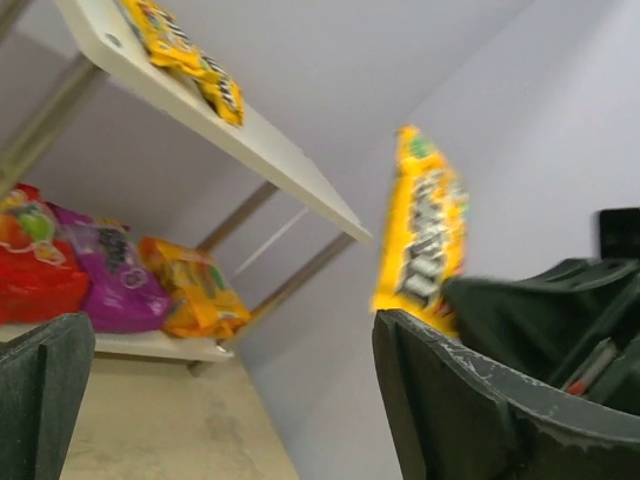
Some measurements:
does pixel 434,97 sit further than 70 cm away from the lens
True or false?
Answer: true
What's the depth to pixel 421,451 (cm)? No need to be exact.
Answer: 11 cm
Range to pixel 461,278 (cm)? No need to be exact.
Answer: 29 cm
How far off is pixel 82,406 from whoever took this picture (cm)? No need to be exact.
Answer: 55 cm
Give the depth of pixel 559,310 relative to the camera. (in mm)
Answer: 309 mm
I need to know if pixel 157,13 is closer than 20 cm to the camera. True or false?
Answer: false
